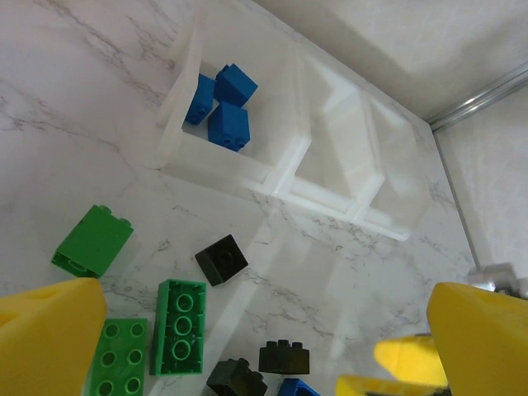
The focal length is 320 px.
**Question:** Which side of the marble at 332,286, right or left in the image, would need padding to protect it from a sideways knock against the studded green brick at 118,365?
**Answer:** Left

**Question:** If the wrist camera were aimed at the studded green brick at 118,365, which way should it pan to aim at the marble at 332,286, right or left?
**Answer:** Right

